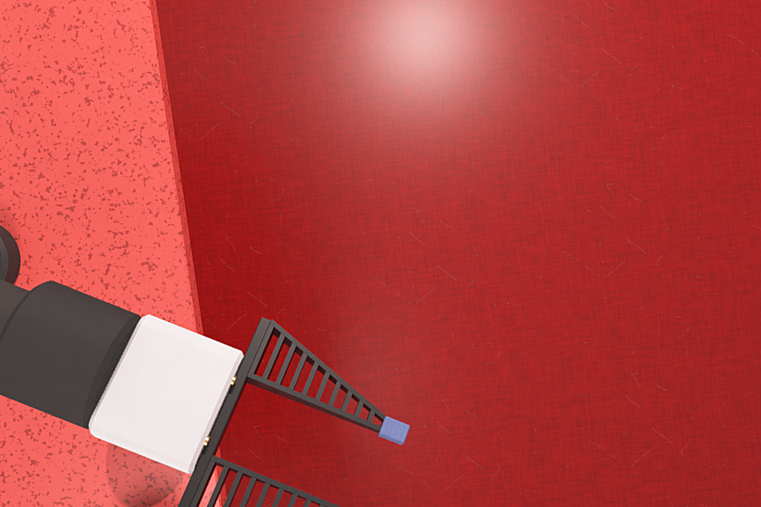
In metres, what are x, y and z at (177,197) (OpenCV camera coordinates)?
(-0.194, -0.053, 0.810)

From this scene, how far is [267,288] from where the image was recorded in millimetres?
1508

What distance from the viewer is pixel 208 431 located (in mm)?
439

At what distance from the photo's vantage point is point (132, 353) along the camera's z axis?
0.445 metres

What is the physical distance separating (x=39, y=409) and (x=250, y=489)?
117mm

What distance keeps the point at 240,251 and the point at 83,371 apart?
1.090 metres

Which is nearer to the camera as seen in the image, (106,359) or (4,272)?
(106,359)

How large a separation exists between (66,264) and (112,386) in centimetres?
41.0

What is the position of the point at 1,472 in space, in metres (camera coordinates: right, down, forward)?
(-0.363, 0.210, 0.813)

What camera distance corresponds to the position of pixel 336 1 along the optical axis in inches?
59.02

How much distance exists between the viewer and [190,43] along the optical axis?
59.07 inches

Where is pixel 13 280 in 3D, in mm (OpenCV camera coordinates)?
(-346, 25, 800)

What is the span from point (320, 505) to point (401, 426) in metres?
0.060

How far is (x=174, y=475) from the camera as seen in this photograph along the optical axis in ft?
2.667

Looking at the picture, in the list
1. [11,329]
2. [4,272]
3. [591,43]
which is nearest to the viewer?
[11,329]

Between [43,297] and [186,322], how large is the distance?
37.7cm

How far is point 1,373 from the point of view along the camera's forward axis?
42.6 cm

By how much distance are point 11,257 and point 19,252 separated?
19mm

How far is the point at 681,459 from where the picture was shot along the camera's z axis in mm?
1513

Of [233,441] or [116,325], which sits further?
[233,441]

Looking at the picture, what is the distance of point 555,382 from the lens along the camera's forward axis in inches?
59.47

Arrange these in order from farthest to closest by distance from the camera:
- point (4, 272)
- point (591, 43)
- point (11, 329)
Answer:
point (591, 43), point (4, 272), point (11, 329)

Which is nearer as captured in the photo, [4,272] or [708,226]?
[4,272]
